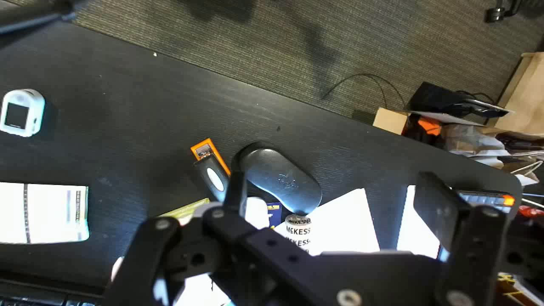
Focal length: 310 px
**Question:** Depth of the black case at <283, 176> from the viewer, in cm?
**Answer:** 52.3

**Question:** Could you estimate how far pixel <111, 239> is from the camera, in cm?
**Answer:** 53.0

**Question:** In terms of distance from the camera, does pixel <81, 160> exceed pixel <233, 26>?
**Answer:** nope

**Question:** Estimate the true distance between the black case at <283, 176> and pixel <75, 219>. Answer in cm.
**Answer:** 33.7

**Question:** Hey, which is nearer the camera, pixel <455, 65> or pixel <79, 131>?
**Answer:** pixel <79, 131>

